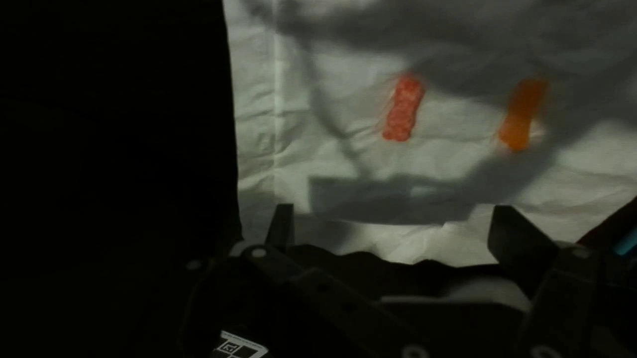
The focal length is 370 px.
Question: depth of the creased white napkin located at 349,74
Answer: 14.5 centimeters

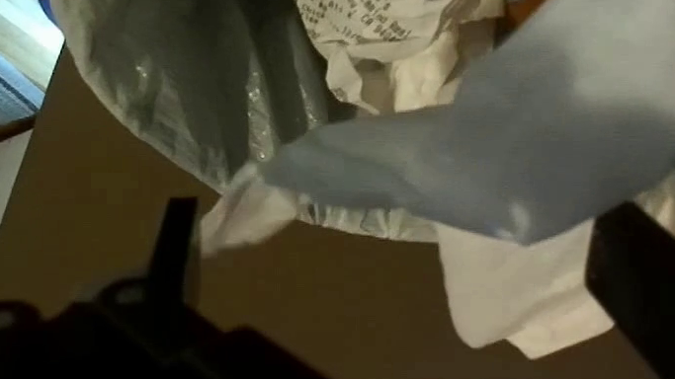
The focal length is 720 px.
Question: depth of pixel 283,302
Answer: 54.7 centimeters

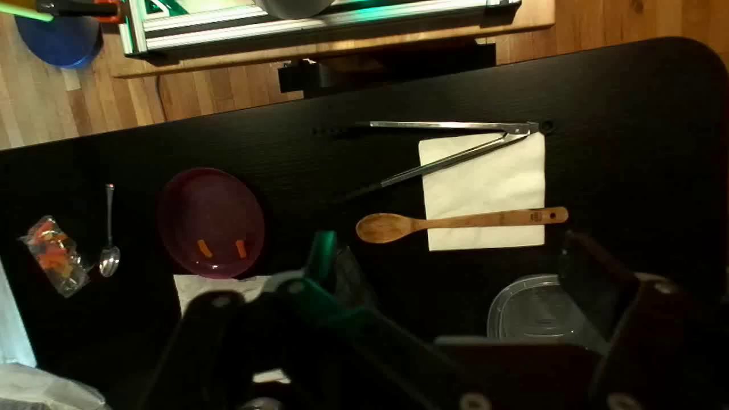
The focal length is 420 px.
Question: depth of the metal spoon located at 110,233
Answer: 72.8 centimeters

